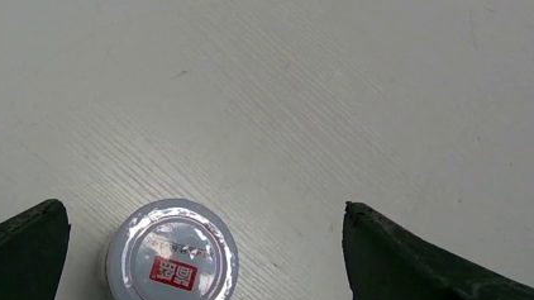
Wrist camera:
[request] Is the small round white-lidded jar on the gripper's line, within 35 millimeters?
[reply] no
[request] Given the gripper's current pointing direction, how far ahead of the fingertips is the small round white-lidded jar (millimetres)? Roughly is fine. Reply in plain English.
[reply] In the pointing direction, the distance still to close between the jaws and the small round white-lidded jar is 27 millimeters.
